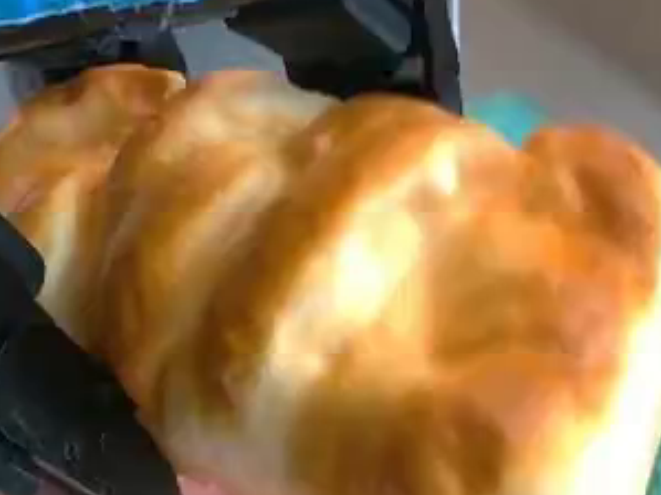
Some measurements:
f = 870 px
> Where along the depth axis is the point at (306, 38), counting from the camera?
12.2 centimetres
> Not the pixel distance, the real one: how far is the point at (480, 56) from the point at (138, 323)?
212.7 centimetres
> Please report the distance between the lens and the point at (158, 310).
10.1 centimetres
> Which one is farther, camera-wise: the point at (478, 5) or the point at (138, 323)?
the point at (478, 5)
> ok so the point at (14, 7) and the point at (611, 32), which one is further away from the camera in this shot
the point at (611, 32)
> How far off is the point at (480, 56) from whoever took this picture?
213.6 centimetres
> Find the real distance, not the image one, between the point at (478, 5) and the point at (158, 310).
242.0 centimetres
